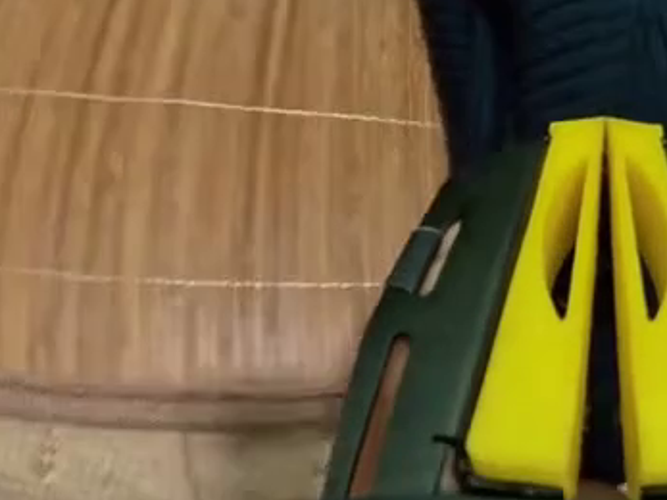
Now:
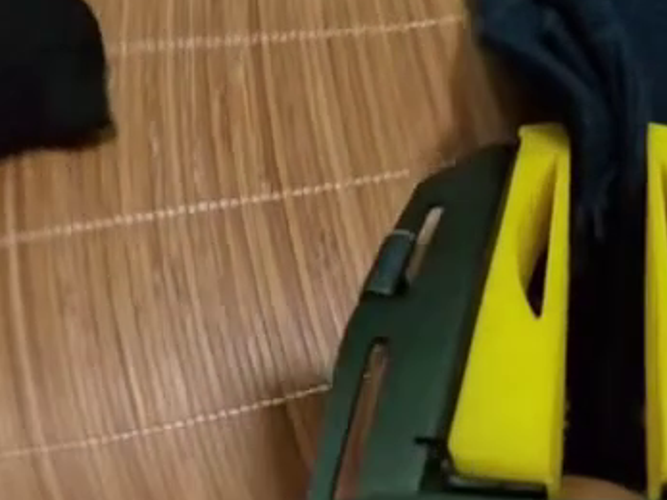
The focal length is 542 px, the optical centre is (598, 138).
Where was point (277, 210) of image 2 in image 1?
hidden
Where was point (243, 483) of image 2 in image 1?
[426, 185]
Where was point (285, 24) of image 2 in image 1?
out of view
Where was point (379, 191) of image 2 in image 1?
hidden
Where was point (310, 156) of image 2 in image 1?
out of view
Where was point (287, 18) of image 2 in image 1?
out of view
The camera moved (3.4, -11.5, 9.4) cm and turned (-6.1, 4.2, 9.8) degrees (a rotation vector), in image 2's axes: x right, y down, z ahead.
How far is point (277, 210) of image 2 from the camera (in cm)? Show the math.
Match in image 1: hidden, so can't triangulate
Depth by eye ≈ 20.0 cm
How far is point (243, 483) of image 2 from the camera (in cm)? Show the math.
Match in image 1: (426, 185)
Lens distortion: too large to triangulate
Depth by eye ≈ 14.9 cm
